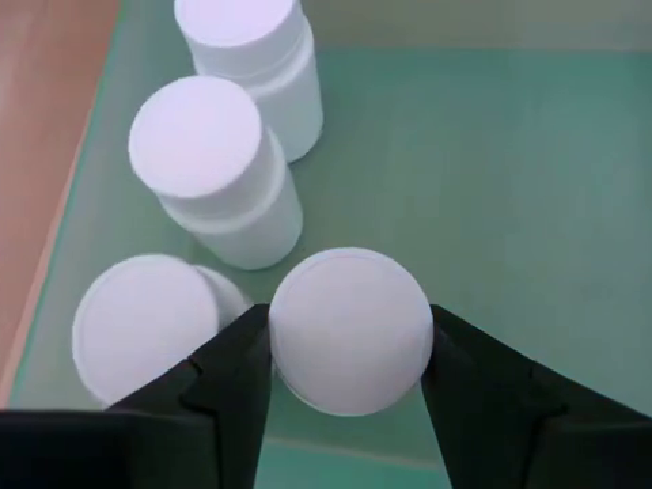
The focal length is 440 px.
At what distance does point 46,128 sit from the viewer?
199mm

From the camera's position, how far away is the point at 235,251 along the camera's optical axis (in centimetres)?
14.6

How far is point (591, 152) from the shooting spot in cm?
18.1

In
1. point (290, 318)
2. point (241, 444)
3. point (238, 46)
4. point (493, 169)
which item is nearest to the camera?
point (241, 444)

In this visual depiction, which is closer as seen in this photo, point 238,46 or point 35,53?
point 238,46

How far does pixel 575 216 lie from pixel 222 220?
13.3cm

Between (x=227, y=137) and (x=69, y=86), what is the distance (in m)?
0.15

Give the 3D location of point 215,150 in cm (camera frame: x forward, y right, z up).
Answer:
(11.1, -2.8, 2.4)

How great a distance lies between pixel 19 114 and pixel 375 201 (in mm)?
177

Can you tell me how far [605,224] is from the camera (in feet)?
0.56

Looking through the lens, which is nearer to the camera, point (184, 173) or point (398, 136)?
point (184, 173)

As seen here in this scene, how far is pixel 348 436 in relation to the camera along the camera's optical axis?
0.15 m

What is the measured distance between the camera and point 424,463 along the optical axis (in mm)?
148

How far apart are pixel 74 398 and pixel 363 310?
0.13m

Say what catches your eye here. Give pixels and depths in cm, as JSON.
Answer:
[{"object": "pill bottle", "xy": [351, 330], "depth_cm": 9.4}, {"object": "basket", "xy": [558, 178], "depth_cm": 17.8}]

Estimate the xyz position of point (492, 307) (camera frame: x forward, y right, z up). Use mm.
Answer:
(164, 60, -23)

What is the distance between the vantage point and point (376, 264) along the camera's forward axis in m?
0.10

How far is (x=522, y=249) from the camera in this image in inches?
6.69
